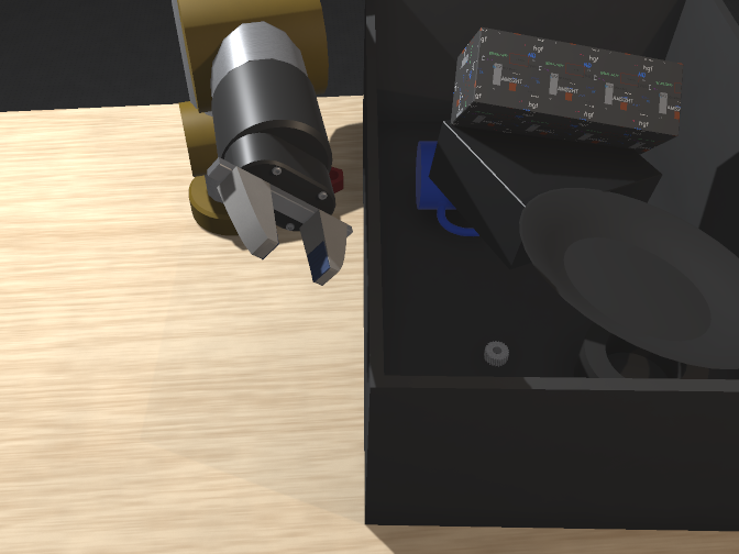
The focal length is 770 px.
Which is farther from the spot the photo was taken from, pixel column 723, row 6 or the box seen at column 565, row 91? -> pixel column 723, row 6
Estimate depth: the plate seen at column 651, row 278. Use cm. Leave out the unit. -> 67.3
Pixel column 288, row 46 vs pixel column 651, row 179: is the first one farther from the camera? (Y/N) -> N
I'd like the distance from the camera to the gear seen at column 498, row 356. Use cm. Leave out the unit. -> 79.7
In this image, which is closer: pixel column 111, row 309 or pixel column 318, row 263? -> pixel column 318, row 263
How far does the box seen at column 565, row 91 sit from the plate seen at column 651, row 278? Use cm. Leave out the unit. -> 18.8
